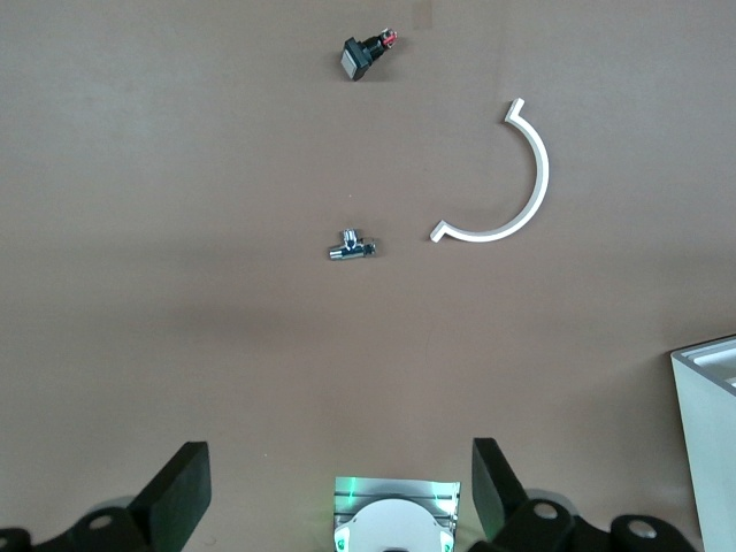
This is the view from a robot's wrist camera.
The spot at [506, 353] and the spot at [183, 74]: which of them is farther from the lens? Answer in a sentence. Checking the spot at [506, 353] against the spot at [183, 74], the farther from the camera turns out to be the spot at [506, 353].
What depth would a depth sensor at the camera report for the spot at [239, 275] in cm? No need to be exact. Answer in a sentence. The image puts the spot at [239, 275] at a depth of 60 centimeters.
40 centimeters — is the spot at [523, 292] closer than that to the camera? no
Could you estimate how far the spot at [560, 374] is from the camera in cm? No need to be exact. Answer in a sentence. Along the camera's viewing axis, the spot at [560, 374] is 63 centimeters out.
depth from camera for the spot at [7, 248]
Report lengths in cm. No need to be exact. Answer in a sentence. The estimated depth of the spot at [7, 248] from the camera is 60 centimeters.
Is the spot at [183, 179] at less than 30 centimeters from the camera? no
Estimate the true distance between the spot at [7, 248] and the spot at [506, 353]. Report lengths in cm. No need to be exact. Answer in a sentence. The direct distance between the spot at [7, 248] and the spot at [506, 353] works out to 70 centimeters.
